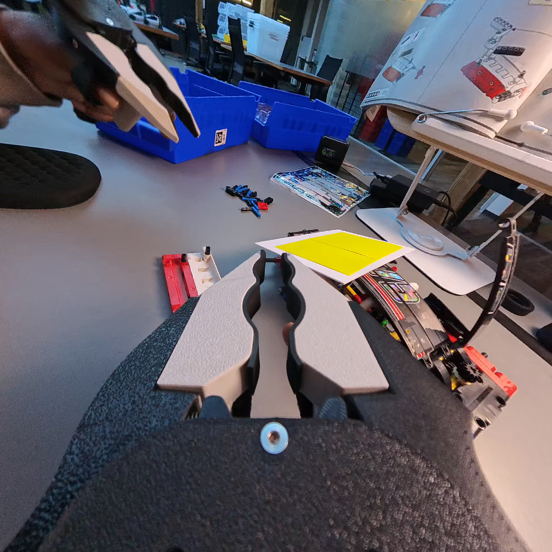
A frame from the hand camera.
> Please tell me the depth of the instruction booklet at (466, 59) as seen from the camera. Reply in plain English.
Roughly 283 millimeters from the viewpoint.
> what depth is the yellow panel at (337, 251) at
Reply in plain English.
About 224 millimeters from the camera.
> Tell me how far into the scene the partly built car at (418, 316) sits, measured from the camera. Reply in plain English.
177 millimeters or so.
